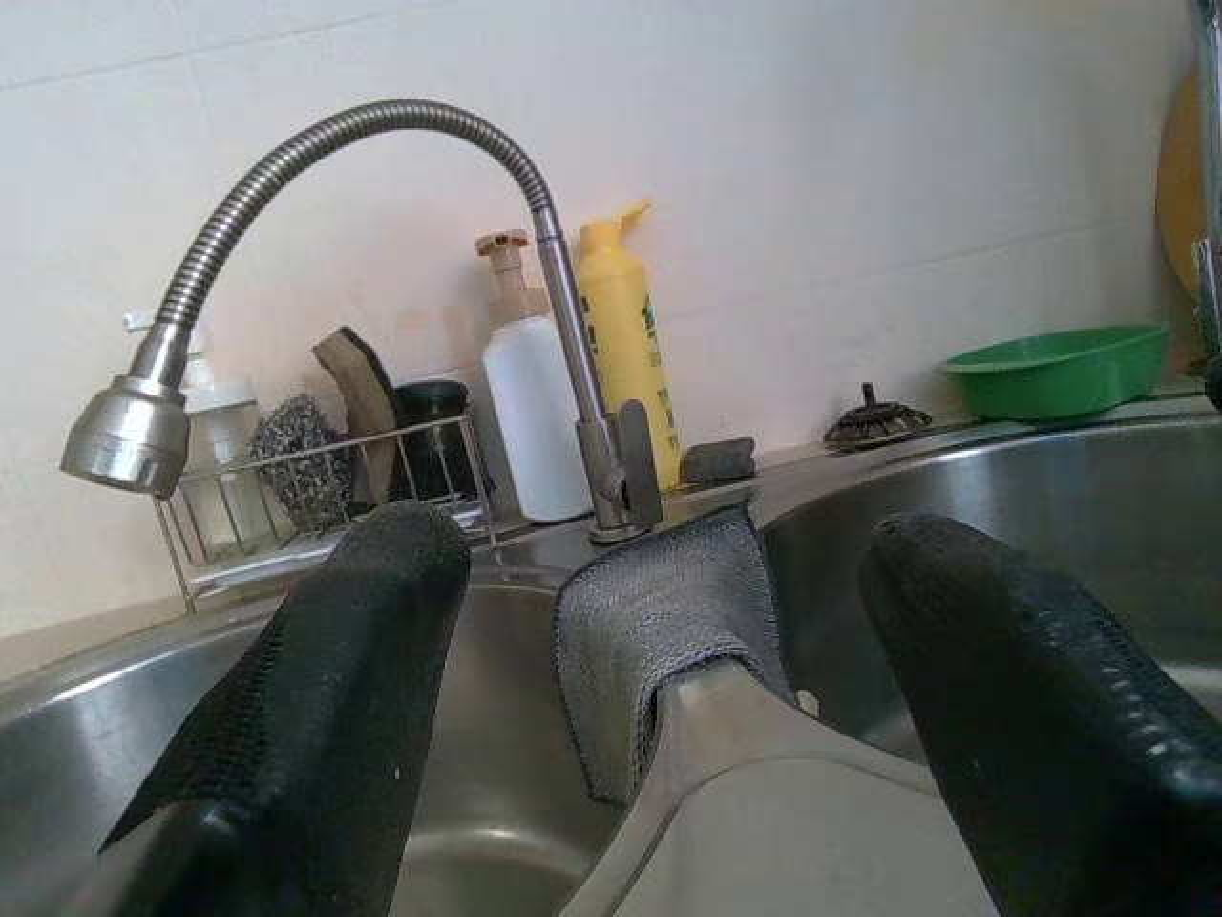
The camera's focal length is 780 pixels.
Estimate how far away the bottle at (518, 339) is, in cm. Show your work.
Real size ≈ 19.0 cm
Edge pixels: (492, 236), (563, 517)
Size in pixels = √((563 - 492)² + (517 - 236)²) = 290 px
Distance from the camera = focal length · real size / size in pixels = 780 · 19.0 / 290 = 51.1 cm
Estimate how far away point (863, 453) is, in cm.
53.7
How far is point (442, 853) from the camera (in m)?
0.475
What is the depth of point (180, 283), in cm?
32.4
